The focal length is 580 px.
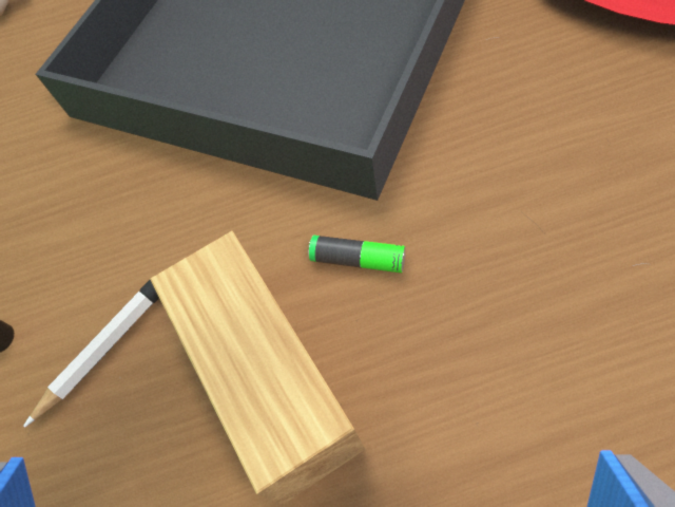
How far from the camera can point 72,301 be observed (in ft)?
1.066

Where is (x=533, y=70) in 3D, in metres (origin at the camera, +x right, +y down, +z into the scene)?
(0.122, -0.114, 0.358)

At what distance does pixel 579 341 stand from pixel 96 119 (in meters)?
0.322

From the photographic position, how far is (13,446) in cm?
29.0

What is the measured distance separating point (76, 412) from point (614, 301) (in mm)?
275

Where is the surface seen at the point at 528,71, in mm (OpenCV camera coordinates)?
(119, -113, 358)

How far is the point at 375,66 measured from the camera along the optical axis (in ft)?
1.226

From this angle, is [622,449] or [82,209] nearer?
[622,449]

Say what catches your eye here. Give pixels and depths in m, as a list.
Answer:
- tray (258, 79): 0.382 m
- battery (357, 254): 0.299 m
- pencil (96, 350): 0.298 m
- block (255, 371): 0.240 m

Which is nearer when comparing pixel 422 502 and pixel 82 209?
pixel 422 502

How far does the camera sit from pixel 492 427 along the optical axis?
26.4 centimetres

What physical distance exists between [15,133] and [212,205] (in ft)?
0.533

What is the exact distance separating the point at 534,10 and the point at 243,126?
214mm

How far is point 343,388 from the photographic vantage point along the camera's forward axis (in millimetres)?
281

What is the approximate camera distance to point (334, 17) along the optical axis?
15.75 inches

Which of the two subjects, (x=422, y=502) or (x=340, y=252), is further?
(x=340, y=252)

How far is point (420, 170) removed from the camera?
33.5cm

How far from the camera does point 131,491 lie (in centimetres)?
27.2
